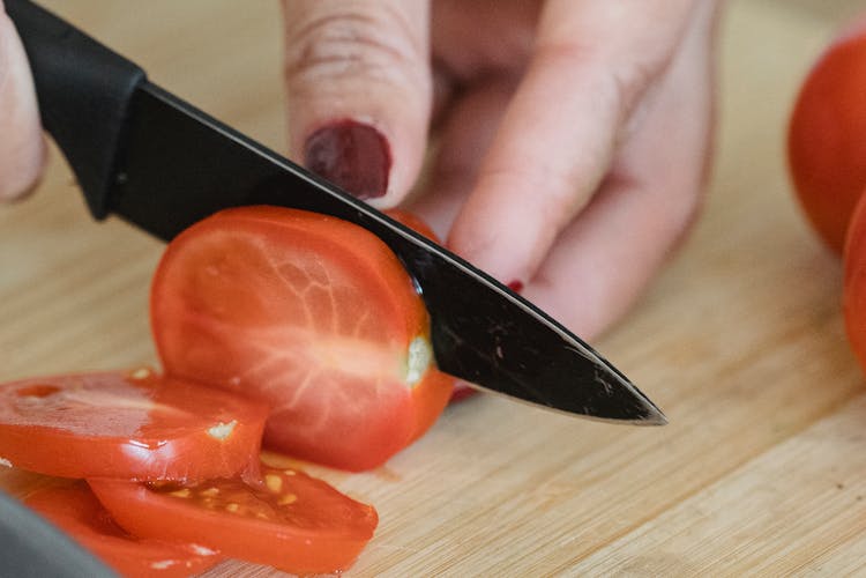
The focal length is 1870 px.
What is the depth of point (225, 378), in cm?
30.5
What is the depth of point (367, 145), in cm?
30.6
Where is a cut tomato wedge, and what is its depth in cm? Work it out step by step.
Pixel: (301, 330)
Opposite edges: (172, 242), (433, 420)
Size in the image = √((433 - 172)² + (420 - 242)²) = 316 px
Actual size ≈ 5.0 cm
Distance = focal length × actual size / size in the image = 1870 × 5.0 / 316 = 29.6 cm
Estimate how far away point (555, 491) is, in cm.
30.4
